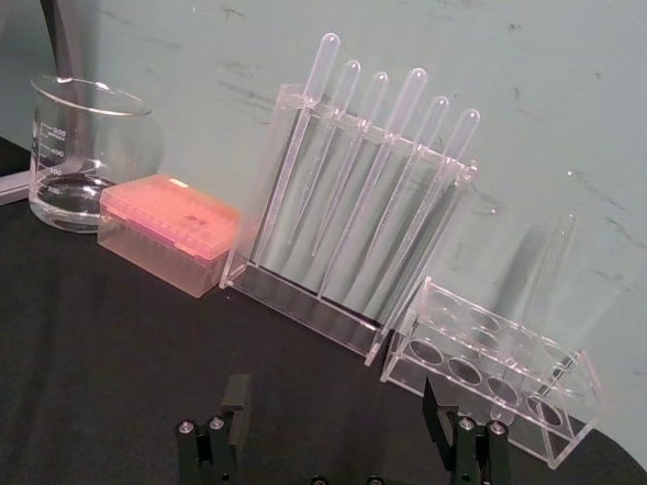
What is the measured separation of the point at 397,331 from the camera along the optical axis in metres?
0.422

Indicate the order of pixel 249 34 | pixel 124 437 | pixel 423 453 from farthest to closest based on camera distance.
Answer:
pixel 249 34 > pixel 423 453 > pixel 124 437

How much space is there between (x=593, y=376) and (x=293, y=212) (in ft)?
0.983

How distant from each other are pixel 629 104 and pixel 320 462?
1.096 feet

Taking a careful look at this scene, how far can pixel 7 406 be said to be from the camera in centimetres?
23.2

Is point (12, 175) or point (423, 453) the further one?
point (12, 175)

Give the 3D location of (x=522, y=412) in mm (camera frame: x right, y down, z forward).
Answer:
(168, 143, 362)

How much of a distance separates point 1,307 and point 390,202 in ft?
1.014

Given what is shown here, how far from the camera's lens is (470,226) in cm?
38.3

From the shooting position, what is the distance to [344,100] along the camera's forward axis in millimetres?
374

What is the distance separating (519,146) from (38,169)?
399 mm

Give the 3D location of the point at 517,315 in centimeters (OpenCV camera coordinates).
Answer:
(18.0, 6.8, 39.9)

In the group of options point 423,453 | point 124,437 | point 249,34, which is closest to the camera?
point 124,437

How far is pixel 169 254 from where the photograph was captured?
1.198 ft

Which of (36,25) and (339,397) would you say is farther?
(36,25)

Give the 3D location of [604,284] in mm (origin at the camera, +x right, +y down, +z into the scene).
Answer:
(238, 36, 366)

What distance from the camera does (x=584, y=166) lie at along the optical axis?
1.115ft

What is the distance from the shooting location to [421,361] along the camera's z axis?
0.357 m

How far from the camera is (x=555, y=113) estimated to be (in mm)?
333

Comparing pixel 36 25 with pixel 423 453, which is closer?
pixel 423 453

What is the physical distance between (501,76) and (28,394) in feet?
1.269

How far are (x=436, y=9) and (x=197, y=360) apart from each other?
0.320 meters

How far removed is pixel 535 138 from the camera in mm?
343
